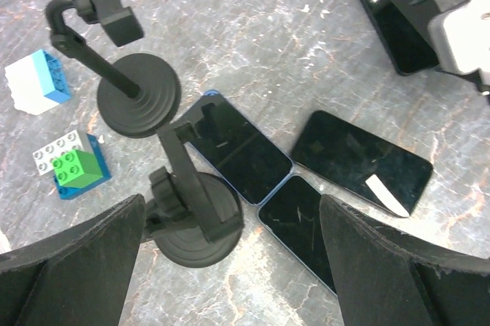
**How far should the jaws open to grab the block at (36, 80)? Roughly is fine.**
3 in

